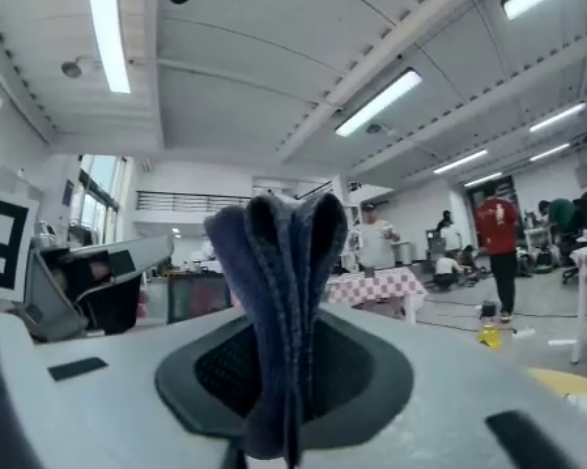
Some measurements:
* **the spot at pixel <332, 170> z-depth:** 405 centimeters
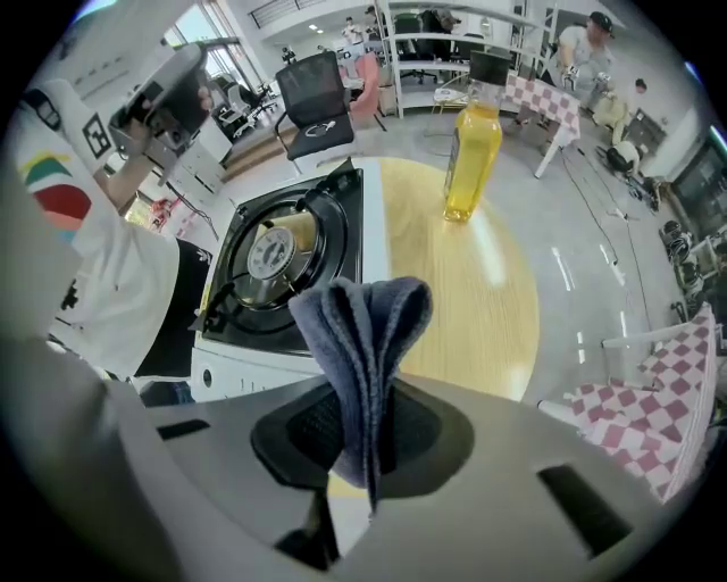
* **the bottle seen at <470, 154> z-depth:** 13 centimeters
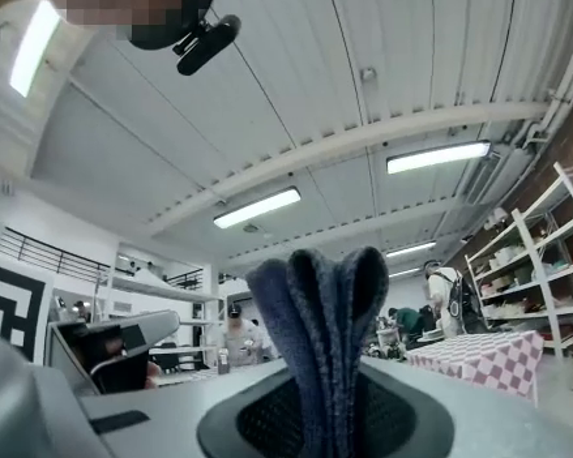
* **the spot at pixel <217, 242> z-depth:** 378 centimeters
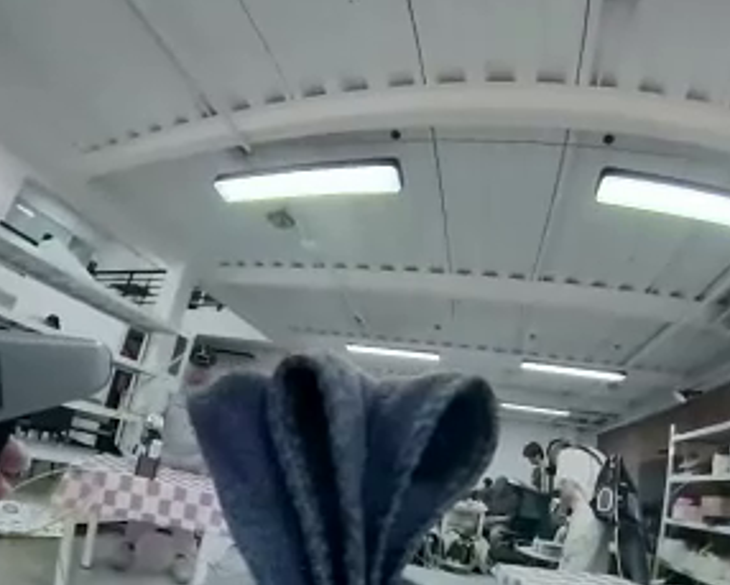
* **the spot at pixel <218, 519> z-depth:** 164 centimeters
